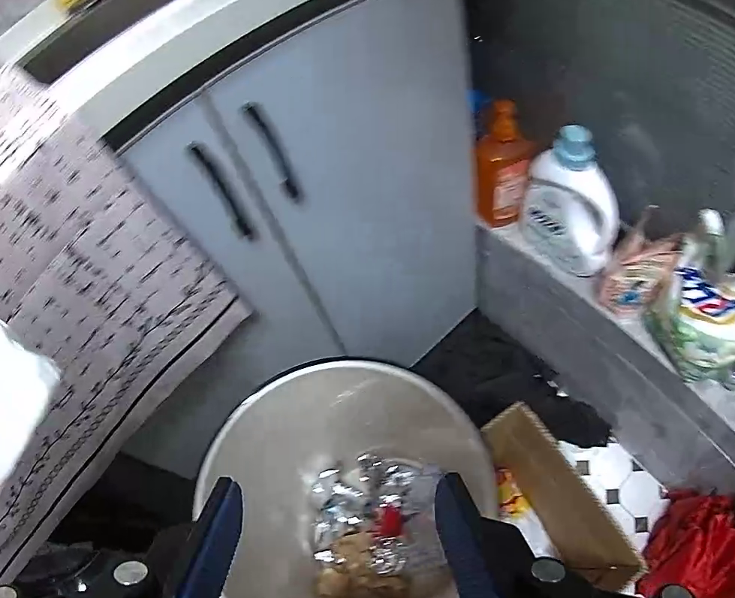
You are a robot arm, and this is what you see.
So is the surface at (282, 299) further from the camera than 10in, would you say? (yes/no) Yes
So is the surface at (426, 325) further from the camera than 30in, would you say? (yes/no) Yes
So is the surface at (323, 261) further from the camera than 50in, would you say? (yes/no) No
